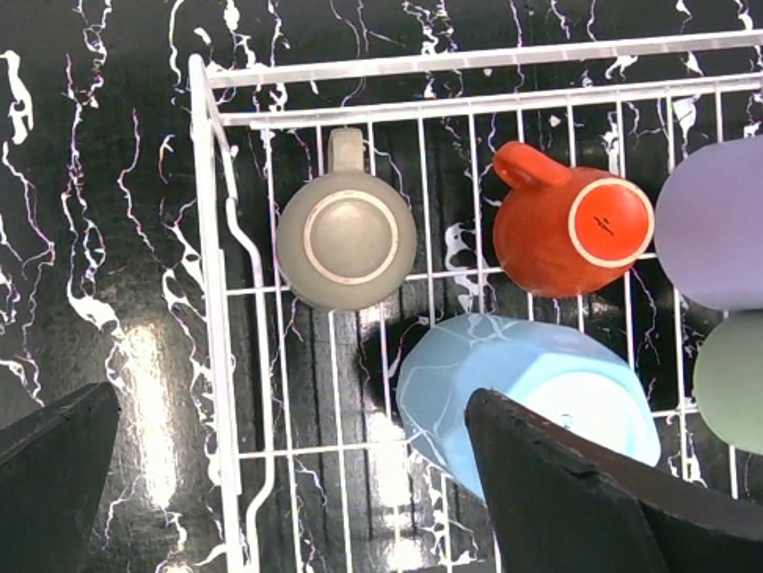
(1) After releasing the red-orange cup, which way in the camera image should the wrist move to get to the lavender tumbler, right or left?
Solution: right
(2) Placing cropped thumbnails of the red-orange cup and the lavender tumbler side by side in their original left-to-right order, which would be at the right end, the lavender tumbler or the red-orange cup?
Solution: the lavender tumbler
